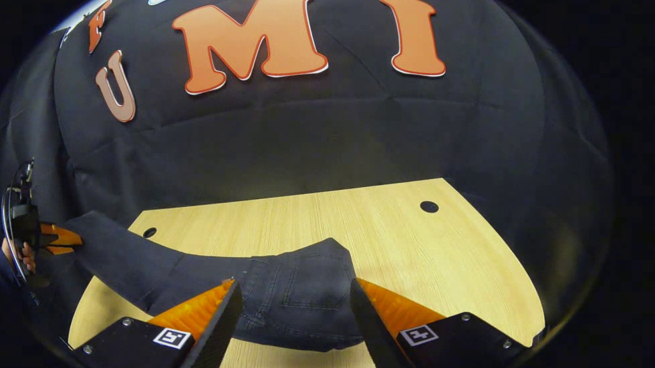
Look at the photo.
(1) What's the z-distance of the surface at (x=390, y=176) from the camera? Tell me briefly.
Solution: The distance between the lens and the surface at (x=390, y=176) is 25.9 in.
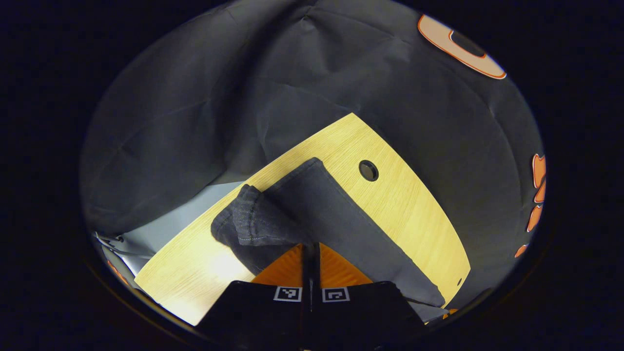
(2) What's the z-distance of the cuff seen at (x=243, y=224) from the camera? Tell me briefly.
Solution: The distance between the lens and the cuff seen at (x=243, y=224) is 6.9 in.
